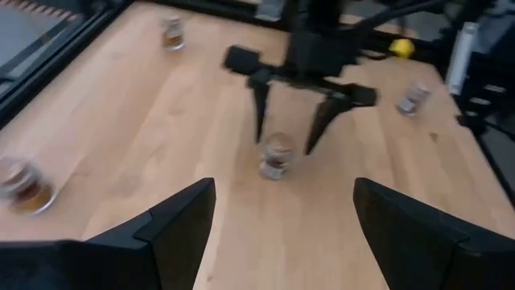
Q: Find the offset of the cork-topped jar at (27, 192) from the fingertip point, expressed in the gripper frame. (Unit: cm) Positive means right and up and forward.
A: -23.9, -7.3, +12.6
